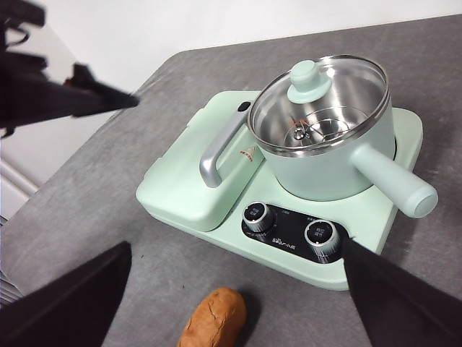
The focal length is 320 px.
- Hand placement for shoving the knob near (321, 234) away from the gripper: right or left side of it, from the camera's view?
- Left.
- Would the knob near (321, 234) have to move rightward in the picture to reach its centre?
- No.
